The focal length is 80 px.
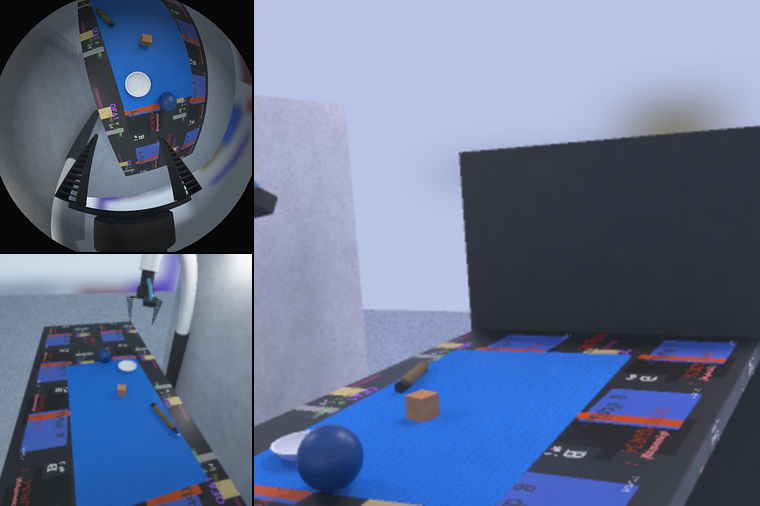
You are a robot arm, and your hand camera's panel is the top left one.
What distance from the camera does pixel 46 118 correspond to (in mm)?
287

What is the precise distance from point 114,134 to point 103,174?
76.32 inches

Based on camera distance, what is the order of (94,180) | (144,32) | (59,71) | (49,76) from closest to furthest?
1. (144,32)
2. (49,76)
3. (59,71)
4. (94,180)

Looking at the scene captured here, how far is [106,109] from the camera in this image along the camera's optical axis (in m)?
0.28

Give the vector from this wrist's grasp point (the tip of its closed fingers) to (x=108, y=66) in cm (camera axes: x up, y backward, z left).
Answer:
(20.0, -9.4, 5.8)

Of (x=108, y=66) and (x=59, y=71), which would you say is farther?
(x=59, y=71)

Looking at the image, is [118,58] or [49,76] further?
[49,76]

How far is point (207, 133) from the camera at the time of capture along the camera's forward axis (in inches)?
63.40

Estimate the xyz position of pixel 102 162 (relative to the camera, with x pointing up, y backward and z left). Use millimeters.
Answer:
(-755, -1551, 471)

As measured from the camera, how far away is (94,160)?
1.49 m

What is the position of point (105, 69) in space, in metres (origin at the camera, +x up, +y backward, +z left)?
(0.179, -0.217, 0.064)

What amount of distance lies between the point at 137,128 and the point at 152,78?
0.20 meters

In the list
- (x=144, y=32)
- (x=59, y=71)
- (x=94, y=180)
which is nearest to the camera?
(x=144, y=32)

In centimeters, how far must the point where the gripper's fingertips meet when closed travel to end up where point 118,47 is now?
27.3

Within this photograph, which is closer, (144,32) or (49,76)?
(144,32)

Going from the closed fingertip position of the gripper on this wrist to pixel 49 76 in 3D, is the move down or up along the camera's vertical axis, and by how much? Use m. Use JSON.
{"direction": "up", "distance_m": 0.319}

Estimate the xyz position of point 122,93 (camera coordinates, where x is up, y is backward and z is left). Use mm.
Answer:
(109, -261, 11)

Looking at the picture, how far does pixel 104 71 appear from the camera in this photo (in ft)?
0.72

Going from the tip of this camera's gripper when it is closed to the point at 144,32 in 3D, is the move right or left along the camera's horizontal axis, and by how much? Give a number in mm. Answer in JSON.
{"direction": "right", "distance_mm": 58}

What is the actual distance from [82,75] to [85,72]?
0.06 meters

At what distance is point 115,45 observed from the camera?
0.582 feet

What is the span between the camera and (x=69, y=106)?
1.712 ft

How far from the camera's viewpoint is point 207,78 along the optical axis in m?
0.24

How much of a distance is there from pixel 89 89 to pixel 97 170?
1.67 m

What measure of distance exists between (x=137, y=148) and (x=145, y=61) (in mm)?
365

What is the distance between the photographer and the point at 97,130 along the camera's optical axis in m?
1.07

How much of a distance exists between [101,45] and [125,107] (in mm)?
237
